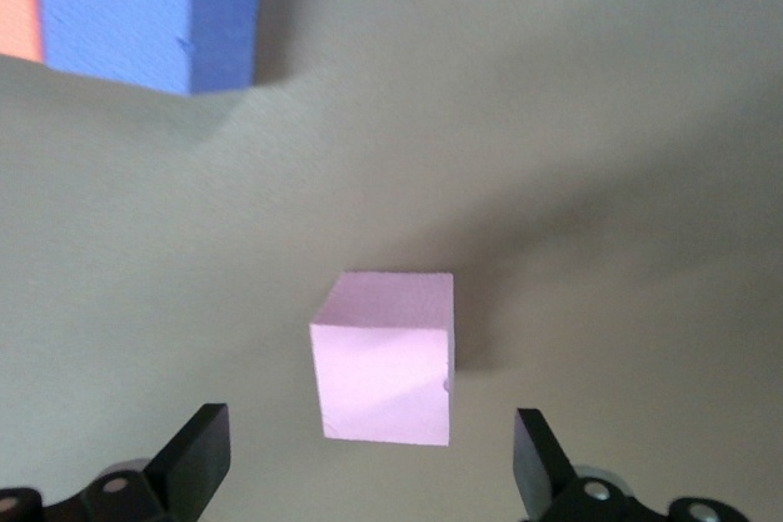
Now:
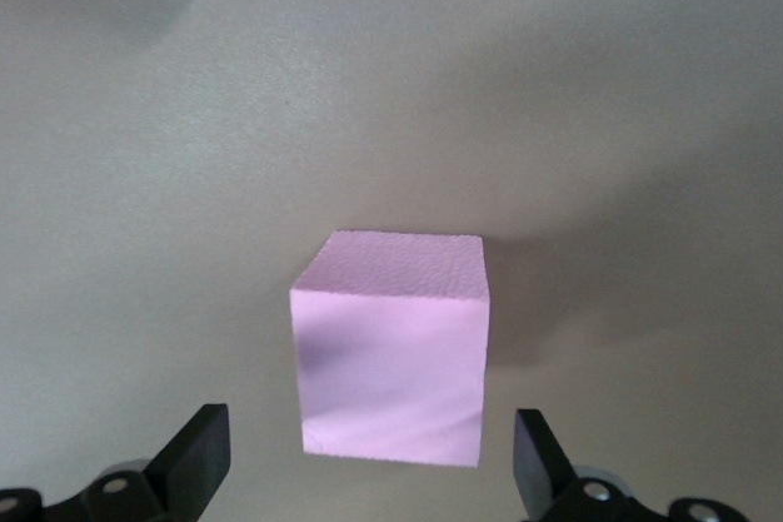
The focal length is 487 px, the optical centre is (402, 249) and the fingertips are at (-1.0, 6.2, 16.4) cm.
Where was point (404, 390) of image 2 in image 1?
[395, 393]
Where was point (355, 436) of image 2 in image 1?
[361, 426]
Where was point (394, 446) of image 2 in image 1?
[389, 432]
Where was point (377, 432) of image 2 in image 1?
[376, 423]
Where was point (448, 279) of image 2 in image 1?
[422, 312]
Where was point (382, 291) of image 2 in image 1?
[375, 324]
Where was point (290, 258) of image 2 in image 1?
[309, 293]
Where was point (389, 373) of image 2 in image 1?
[383, 381]
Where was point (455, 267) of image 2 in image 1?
[429, 302]
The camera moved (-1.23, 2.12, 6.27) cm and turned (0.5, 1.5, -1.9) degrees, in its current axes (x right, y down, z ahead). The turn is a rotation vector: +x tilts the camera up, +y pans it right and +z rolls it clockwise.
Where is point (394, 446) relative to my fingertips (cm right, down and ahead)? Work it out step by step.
Match in image 1: (389, 432)
Lens distortion: small
Corrected for the turn = (389, 432) rotated by (-0.5, -1.5, 1.9) degrees = (370, 436)
Disparity in x = 370 − 394 = -24 px
Pixels from centre = 370 − 402 = -32 px
Depth = (focal length × move right − pixels from centre × move ahead) / disparity = (487 × (-1.23) − (-32) × 6.27) / (-24) = (-599.01 − (-200.64)) / (-24) = -398.37 / (-24) = 16.6 cm
Right of the camera = (x − centre x) × depth / focal length = (394 − 402) × 16.6 / 487 = -0.3 cm
Down from the camera = (y − centre y) × depth / focal length = (446 − 249) × 16.6 / 487 = 6.7 cm
From the fingertips = (right, down, depth) − fingertips = (-0.3, 6.7, 16.6) − (-1.0, 6.2, 16.4) = (0.7, 0.5, 0.2) cm
If I closed now, would that point be between the fingertips? yes
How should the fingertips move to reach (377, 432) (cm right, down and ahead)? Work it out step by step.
Match in image 1: (376, 423)
Lens distortion: small
Corrected for the turn = (376, 423) rotated by (-0.5, -1.5, 1.9) degrees = (357, 427)
Disparity in x = 357 − 377 = -20 px
Pixels from centre = 357 − 402 = -45 px
Depth = (focal length × move right − pixels from centre × move ahead) / disparity = (487 × (-1.23) − (-45) × 6.27) / (-20) = (-599.01 − (-282.15)) / (-20) = -316.86 / (-20) = 15.8 cm
Right of the camera = (x − centre x) × depth / focal length = (377 − 402) × 15.8 / 487 = -0.8 cm
Down from the camera = (y − centre y) × depth / focal length = (432 − 249) × 15.8 / 487 = 5.9 cm
From the fingertips = (right, down, depth) − fingertips = (-0.8, 5.9, 15.8) − (-1.0, 6.2, 16.4) = (0.2, -0.3, -0.6) cm
If I closed now, would that point be between the fingertips? yes
